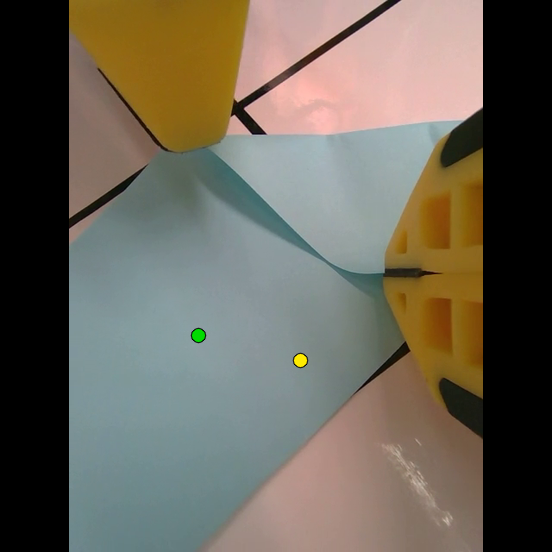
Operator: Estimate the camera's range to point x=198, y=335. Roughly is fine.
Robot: 10 cm
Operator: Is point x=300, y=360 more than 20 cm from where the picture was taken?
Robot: no
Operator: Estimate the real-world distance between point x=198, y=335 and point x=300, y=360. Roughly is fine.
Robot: 3 cm
